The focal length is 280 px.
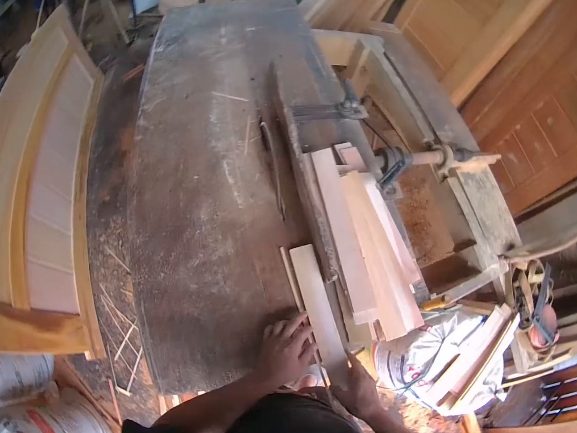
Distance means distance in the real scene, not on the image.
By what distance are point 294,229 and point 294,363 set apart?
0.304 meters

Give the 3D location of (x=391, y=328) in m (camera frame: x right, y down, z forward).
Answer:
(0.213, 0.241, 0.519)

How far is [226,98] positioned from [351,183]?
0.463 metres

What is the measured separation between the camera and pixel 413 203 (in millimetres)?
1753

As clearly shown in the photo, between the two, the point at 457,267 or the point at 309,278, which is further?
the point at 457,267

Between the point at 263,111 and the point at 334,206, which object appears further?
the point at 263,111

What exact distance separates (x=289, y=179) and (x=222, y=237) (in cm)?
22.7

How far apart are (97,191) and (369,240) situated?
180.7 centimetres

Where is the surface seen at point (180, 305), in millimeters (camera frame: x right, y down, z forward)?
(-236, 188, 535)

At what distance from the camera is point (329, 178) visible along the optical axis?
642 millimetres

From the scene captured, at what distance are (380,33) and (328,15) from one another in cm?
69.5

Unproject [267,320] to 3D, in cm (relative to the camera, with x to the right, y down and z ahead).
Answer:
(-4.8, 21.8, 55.1)

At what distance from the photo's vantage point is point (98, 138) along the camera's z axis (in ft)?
5.478

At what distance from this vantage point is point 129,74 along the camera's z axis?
1.992 metres

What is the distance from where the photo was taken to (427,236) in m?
1.663

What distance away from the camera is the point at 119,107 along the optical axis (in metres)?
1.807

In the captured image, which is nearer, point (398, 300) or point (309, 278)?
point (398, 300)

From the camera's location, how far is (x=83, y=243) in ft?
4.327

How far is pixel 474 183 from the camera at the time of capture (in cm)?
97.7

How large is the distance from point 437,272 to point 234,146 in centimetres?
81.9

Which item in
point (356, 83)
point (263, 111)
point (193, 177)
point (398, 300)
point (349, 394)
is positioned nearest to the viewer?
point (349, 394)

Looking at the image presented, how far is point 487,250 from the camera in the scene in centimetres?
75.9

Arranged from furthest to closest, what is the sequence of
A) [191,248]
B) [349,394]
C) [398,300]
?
[191,248], [398,300], [349,394]
